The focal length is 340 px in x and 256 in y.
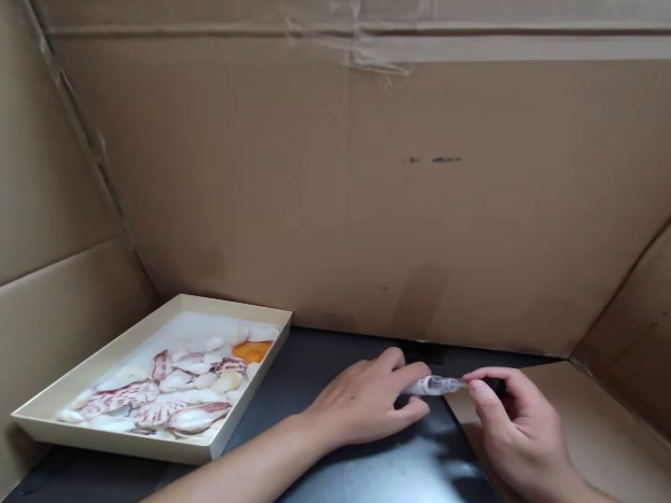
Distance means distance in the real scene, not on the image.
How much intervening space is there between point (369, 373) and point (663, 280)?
0.30 m

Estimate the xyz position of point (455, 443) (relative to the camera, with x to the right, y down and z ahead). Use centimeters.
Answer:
(11.6, 24.5, 28.0)

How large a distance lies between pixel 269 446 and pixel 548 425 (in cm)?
21.4

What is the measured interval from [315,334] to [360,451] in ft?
0.76

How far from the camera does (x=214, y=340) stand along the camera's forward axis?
0.43 m

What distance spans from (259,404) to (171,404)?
0.299ft

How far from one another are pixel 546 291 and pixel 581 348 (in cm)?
12.0

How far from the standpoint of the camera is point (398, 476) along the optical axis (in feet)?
0.80

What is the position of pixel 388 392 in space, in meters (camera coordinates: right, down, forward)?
(0.048, 0.171, 0.280)

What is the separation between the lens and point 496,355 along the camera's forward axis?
0.42m

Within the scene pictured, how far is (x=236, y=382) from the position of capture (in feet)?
1.16

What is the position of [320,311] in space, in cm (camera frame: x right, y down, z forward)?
(-2.0, 10.9, 44.7)

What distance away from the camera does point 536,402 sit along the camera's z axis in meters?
0.23

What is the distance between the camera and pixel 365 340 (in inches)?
18.35

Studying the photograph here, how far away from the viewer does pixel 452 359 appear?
44.0 centimetres

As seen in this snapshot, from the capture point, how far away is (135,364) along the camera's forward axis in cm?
37.3

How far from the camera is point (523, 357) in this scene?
1.361ft

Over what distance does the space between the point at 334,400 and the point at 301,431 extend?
44 millimetres
